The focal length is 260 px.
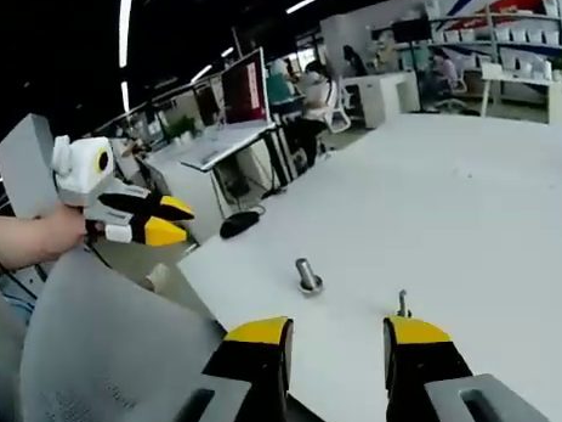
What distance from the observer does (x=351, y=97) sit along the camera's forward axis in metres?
3.876

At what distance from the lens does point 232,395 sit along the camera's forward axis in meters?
0.058

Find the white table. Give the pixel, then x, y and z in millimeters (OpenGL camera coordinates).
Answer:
[503,218], at (409, -17, -346)

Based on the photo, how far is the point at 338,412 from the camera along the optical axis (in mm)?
216

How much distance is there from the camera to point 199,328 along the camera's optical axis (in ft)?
1.294

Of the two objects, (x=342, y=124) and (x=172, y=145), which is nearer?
(x=342, y=124)

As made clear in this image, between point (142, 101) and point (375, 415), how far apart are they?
6.281 m

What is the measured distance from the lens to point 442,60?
328.9 centimetres

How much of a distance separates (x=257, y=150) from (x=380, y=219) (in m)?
2.185

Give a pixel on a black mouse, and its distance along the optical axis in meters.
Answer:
(238, 224), 0.638 meters

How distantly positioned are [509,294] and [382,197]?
1.197 ft

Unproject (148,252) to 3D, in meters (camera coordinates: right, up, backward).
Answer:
(-1.484, -0.451, -2.553)

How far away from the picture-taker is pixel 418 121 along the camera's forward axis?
38.63 inches

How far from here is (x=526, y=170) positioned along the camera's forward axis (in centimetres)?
41.9

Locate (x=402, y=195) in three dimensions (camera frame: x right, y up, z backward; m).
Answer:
(0.274, 0.036, -0.536)

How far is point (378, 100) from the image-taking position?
335.9 centimetres

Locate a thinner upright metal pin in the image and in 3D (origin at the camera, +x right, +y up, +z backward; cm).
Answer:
(403, 304), at (14.5, -11.6, -27.2)

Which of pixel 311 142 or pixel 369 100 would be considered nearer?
pixel 311 142

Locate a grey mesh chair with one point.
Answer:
[89, 365]

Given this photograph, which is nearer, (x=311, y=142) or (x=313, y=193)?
(x=313, y=193)

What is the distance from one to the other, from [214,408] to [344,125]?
115.88 inches
